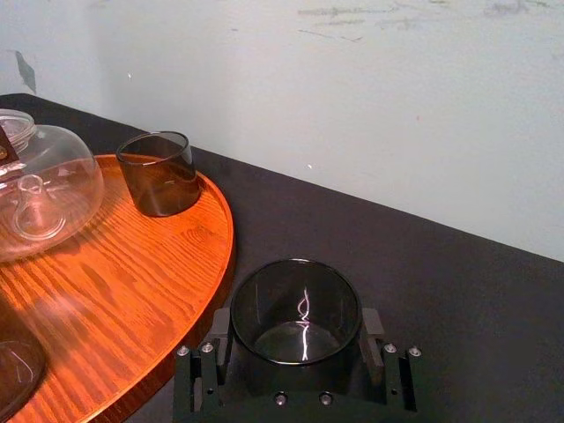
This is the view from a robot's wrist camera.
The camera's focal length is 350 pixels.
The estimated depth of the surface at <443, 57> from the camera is 10 in.
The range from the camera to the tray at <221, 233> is 12 in.
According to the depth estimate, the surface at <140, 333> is 9 in from the camera.
